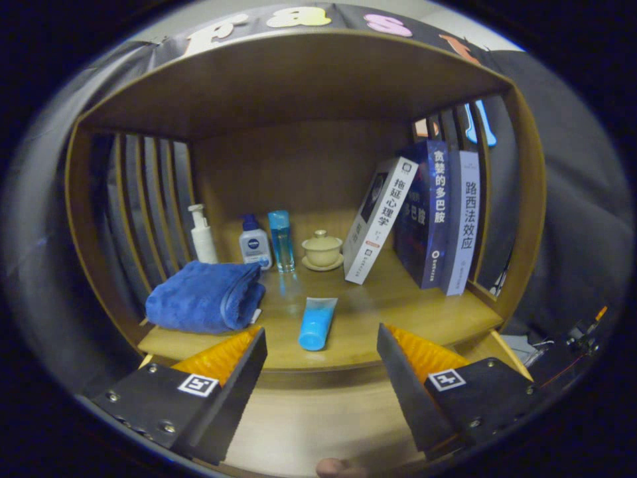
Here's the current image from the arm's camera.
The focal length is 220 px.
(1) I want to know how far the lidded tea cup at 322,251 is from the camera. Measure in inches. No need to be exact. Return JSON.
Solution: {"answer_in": 16}
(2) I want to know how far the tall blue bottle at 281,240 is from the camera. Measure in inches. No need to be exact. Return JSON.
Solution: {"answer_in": 17}
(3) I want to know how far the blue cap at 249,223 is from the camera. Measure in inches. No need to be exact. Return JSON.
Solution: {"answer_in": 17}
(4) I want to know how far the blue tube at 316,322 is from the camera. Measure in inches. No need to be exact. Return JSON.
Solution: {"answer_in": 9}
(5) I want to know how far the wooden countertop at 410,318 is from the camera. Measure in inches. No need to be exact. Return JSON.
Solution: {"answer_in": 10}
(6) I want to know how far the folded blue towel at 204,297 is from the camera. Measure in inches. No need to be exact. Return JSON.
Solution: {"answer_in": 10}
